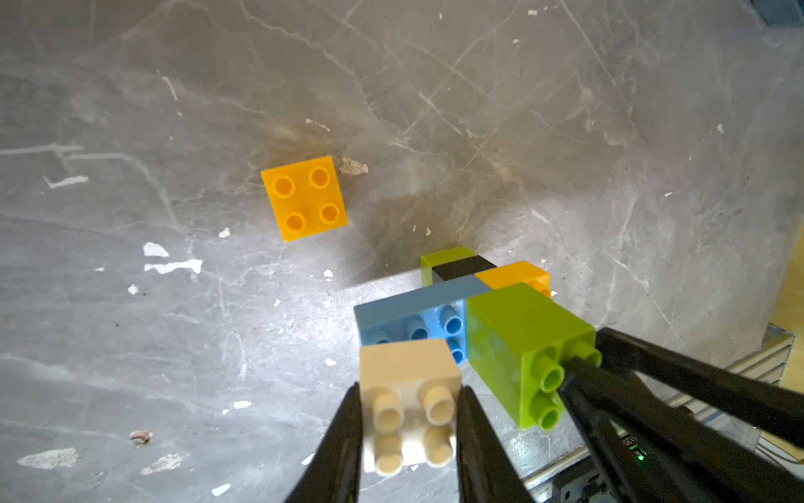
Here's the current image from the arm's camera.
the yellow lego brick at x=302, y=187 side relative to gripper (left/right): Left
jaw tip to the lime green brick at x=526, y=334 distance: 0.048 m
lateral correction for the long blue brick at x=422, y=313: 0.008 m to the right
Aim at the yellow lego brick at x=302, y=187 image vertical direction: Up
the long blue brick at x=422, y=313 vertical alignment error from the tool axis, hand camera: 0.008 m up
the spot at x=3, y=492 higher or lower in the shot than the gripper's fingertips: Lower
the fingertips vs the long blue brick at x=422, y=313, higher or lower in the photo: Lower
